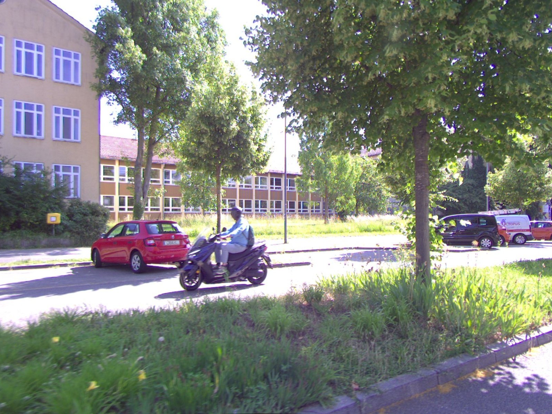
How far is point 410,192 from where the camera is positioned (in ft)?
18.0

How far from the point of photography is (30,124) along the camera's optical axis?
20351 mm

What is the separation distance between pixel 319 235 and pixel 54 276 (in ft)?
57.6

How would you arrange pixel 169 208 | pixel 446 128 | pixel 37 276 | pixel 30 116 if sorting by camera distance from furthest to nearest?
pixel 169 208, pixel 30 116, pixel 37 276, pixel 446 128

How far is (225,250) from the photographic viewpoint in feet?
23.2

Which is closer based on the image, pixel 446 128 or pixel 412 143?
pixel 446 128

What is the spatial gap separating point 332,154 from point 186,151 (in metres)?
6.96

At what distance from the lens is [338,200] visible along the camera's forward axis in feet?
151

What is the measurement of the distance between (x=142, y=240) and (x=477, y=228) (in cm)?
1652

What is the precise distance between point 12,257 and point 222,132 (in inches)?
352

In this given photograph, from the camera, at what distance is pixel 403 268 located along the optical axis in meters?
6.00

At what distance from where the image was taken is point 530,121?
3960 mm

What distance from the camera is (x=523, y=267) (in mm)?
8396

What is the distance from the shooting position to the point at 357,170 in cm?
3786

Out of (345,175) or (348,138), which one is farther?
(345,175)

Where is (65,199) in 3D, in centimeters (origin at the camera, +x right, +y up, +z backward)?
(-1103, 35, -1745)

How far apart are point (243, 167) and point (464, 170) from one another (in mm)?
46350

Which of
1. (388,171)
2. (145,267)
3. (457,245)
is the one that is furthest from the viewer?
(457,245)

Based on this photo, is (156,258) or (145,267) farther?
(145,267)

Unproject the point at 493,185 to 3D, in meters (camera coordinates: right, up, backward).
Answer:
(15.09, 1.46, -24.09)

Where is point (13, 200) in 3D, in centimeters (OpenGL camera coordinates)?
(-1190, 28, -1501)

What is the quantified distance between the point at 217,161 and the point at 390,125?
7.82m

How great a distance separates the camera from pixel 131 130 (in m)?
23.5
